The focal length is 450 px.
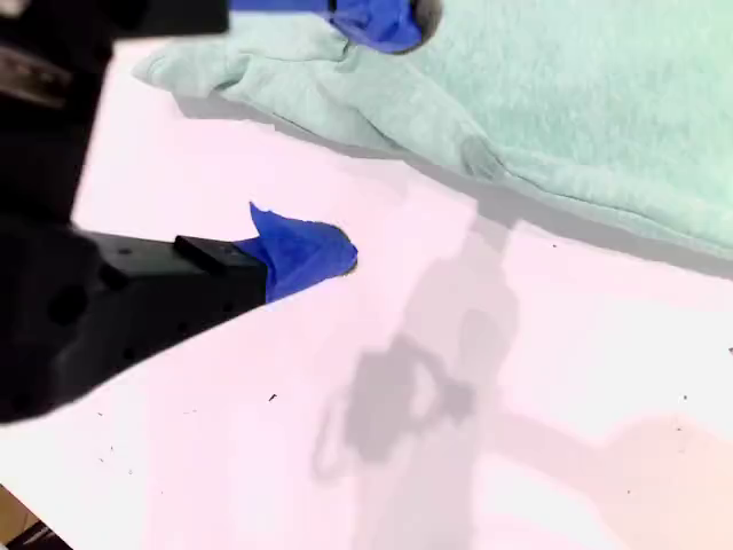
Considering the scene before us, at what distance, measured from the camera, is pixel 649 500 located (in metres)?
0.124

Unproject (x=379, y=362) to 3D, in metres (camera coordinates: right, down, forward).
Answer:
(0.004, 0.031, 0.170)

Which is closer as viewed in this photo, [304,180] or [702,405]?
[702,405]

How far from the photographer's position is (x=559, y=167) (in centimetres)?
12.9

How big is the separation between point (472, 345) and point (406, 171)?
67 millimetres

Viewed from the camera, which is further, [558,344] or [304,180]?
[304,180]

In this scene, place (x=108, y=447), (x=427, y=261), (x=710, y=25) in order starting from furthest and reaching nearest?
(x=108, y=447) → (x=427, y=261) → (x=710, y=25)

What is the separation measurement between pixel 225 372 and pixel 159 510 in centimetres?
9.4

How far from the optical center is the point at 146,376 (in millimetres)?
255

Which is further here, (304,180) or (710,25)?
(304,180)

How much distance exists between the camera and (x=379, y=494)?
0.550ft

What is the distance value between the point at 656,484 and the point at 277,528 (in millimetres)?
148

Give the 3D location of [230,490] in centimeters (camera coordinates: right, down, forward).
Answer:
(-6.6, 9.9, 21.1)

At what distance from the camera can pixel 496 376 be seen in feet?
0.485

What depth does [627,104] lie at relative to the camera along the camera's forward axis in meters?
0.121

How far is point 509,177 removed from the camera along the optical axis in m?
0.138

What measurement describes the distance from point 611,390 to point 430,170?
92mm

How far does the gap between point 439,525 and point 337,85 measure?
0.165 metres

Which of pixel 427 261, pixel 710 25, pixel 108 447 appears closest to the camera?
pixel 710 25

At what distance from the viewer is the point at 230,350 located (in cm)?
21.5

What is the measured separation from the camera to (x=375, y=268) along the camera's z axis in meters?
0.172

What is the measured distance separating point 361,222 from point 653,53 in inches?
4.11

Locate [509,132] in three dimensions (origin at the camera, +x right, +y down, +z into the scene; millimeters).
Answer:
(43, -46, 138)
